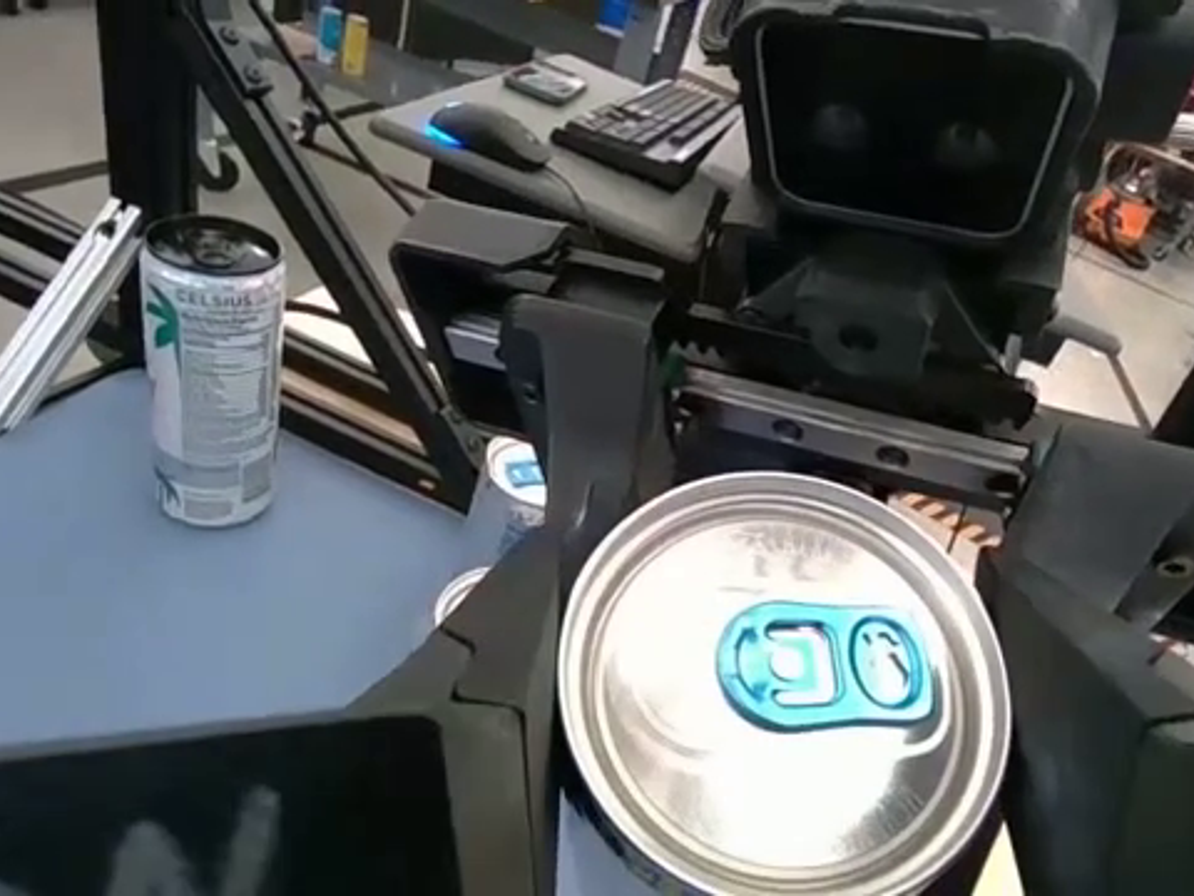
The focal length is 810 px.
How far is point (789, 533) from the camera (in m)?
0.10
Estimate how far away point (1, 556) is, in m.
0.38
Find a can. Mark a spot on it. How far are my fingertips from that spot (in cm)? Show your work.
Where the fingertips would meet: at (792, 589), depth ~ 10.9 cm
Can: at (210, 260), depth ~ 35.3 cm
Forward = object depth - fingertip depth = 35.3 - 10.9 = 24.4 cm
Right of the fingertips ~ -23.4 cm
Down from the fingertips ~ -10.3 cm
Straight-line distance = sqrt(forward**2 + right**2 + down**2) = sqrt(24.4**2 + (-23.4)**2 + (-10.3)**2) = 35.3 cm
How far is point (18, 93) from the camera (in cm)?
228.8
